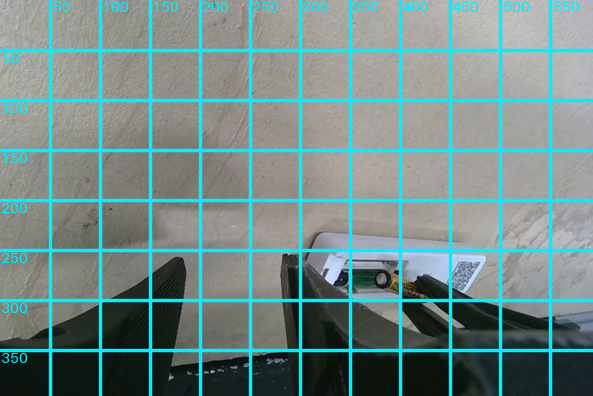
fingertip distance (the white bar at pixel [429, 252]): 14 centimeters.
